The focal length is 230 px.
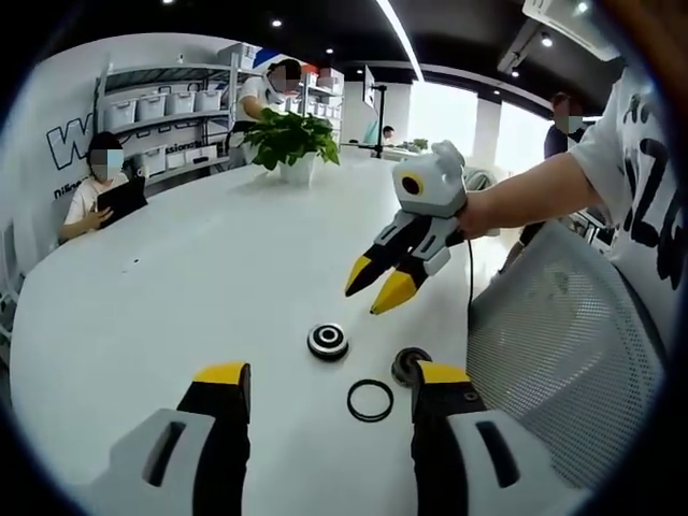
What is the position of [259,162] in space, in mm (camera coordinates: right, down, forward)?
(-301, -370, 760)

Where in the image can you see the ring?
(370, 400)

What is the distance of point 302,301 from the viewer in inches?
11.75

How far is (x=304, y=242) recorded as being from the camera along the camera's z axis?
438 mm

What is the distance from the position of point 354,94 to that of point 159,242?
18.135 feet

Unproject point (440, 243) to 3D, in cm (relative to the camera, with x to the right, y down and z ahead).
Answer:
(10.1, -1.8, 21.2)

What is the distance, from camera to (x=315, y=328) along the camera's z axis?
0.237 meters

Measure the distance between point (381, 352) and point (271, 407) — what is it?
0.131 metres

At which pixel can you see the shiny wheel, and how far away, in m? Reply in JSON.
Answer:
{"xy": [406, 363], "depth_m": 0.203}

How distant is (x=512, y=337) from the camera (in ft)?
0.682

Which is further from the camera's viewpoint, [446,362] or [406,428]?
[446,362]

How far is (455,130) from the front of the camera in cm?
400.2

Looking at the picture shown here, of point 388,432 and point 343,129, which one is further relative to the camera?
point 343,129

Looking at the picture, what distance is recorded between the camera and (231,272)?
0.340 meters

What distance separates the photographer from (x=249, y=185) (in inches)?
32.00

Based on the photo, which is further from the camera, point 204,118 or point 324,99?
point 324,99

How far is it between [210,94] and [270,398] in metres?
2.570

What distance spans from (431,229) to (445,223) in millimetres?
17

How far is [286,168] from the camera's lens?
0.805m
